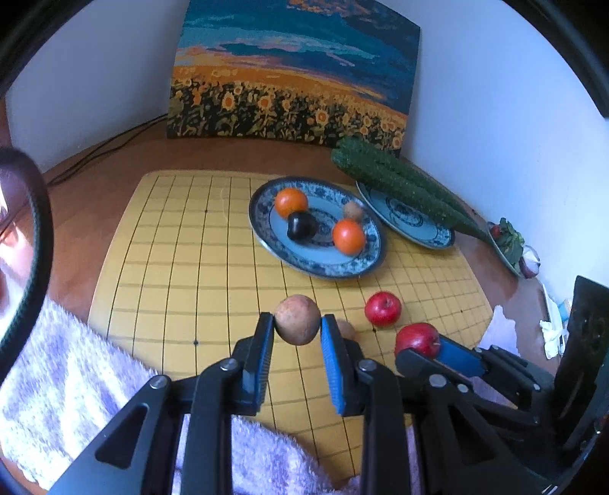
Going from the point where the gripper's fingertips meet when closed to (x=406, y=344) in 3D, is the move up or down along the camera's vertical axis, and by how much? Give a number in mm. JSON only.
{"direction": "down", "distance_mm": 19}

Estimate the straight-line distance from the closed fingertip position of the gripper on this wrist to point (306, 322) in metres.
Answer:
0.020

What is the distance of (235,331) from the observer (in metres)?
0.156

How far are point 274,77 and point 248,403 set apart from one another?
43.4 cm

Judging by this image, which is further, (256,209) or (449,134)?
(449,134)

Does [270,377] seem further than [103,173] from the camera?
No

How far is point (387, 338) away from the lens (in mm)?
181

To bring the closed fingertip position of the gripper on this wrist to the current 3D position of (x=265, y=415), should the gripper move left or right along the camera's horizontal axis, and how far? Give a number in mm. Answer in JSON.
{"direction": "left", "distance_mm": 18}

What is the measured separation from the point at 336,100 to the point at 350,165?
0.660ft

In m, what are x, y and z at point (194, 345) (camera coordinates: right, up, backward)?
(-0.068, -0.058, -0.141)

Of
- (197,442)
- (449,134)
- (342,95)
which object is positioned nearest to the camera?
(197,442)

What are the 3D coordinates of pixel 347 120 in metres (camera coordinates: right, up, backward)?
(0.106, 0.274, -0.392)

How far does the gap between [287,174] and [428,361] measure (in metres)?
0.280

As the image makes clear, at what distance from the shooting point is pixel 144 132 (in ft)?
1.027

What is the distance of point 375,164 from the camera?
278 millimetres

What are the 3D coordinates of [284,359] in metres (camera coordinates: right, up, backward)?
(-0.007, -0.070, -0.152)

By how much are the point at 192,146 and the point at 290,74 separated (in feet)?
0.696

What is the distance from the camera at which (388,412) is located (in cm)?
5.5

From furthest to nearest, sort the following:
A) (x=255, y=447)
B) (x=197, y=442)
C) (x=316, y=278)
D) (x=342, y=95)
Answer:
1. (x=342, y=95)
2. (x=316, y=278)
3. (x=255, y=447)
4. (x=197, y=442)

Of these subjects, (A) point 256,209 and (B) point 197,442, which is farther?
(A) point 256,209

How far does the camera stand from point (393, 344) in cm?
17.9

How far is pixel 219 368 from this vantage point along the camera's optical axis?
0.076 meters

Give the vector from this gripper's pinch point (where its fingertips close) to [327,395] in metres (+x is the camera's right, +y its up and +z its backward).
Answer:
(0.024, -0.060, -0.011)

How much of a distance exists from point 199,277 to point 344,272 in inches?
4.83

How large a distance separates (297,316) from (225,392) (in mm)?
54

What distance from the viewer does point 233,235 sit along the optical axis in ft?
0.691

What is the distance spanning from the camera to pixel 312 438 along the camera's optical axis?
119mm
